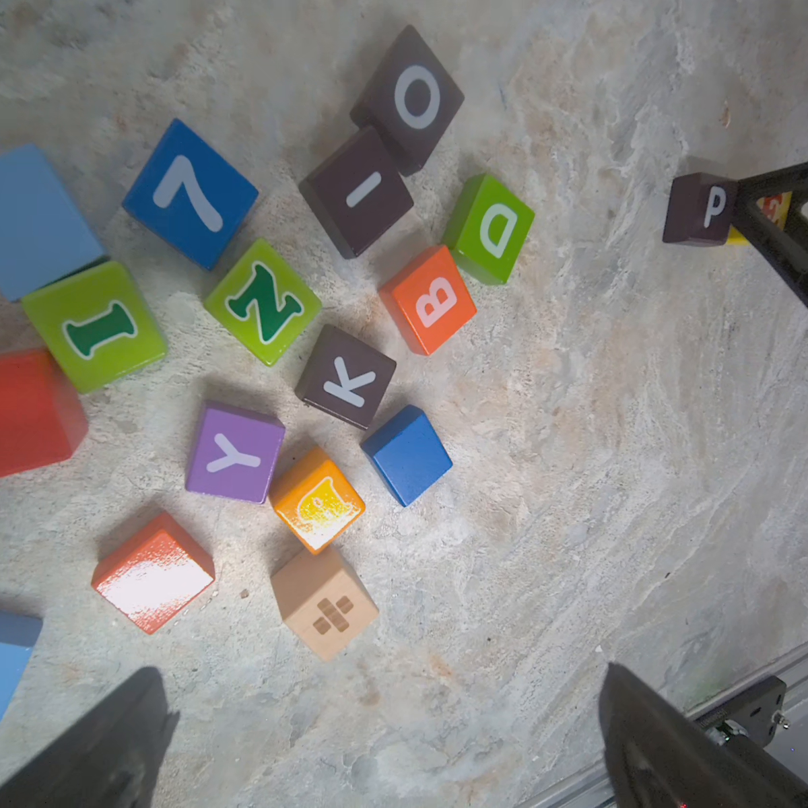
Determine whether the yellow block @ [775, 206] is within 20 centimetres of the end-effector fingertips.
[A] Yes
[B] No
B
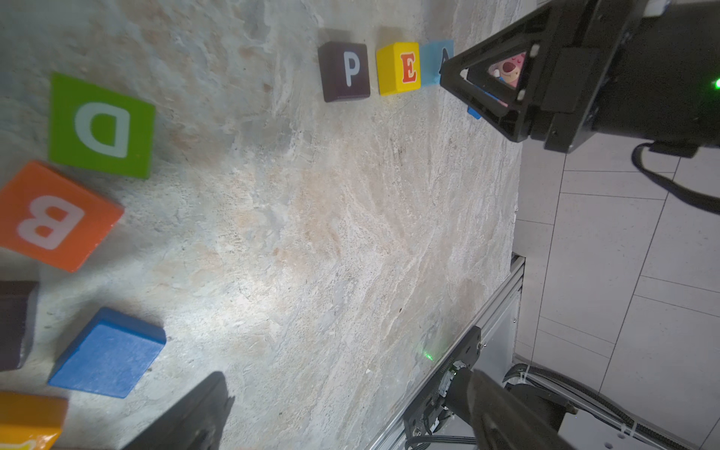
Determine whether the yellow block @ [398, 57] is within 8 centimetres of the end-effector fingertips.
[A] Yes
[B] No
B
